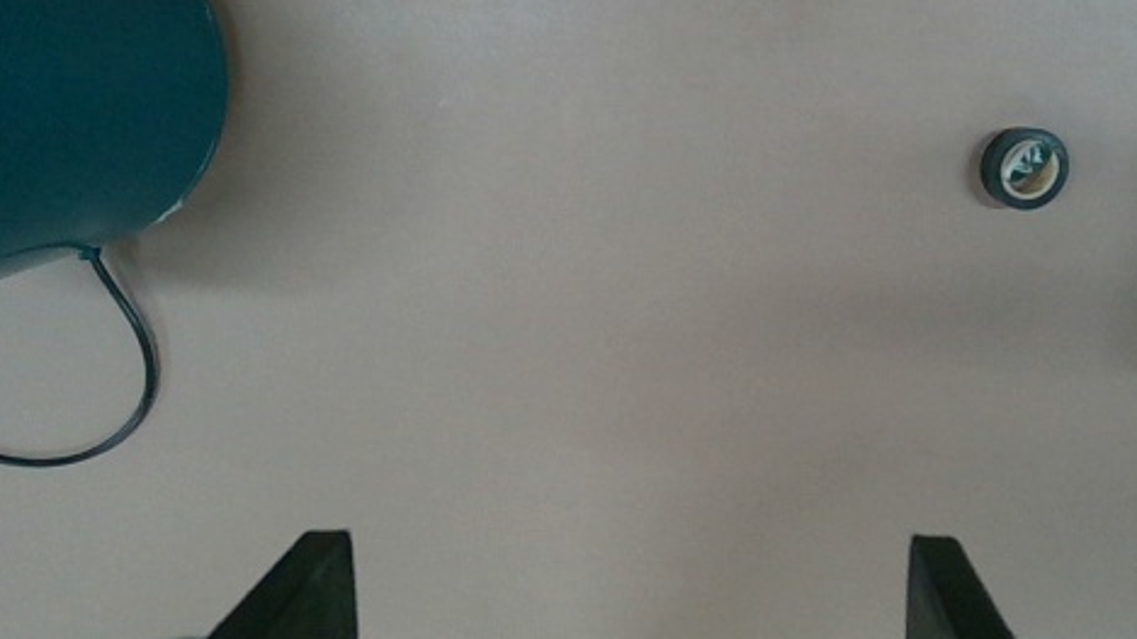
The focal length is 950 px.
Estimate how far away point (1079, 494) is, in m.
0.67
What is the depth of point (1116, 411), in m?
0.66
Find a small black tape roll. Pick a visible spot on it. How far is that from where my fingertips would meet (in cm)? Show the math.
Where the fingertips would meet: at (631, 597), depth: about 16.4 cm
Small black tape roll: at (1026, 164), depth: about 60.5 cm
Forward = object depth - fingertip depth = 60.5 - 16.4 = 44.1 cm
Right of the fingertips: about 22.7 cm
Down from the fingertips: about -11.2 cm
Straight-line distance = sqrt(forward^2 + right^2 + down^2) = sqrt(44.1^2 + 22.7^2 + (-11.2)^2) = 50.8 cm
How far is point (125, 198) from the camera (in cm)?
52.9
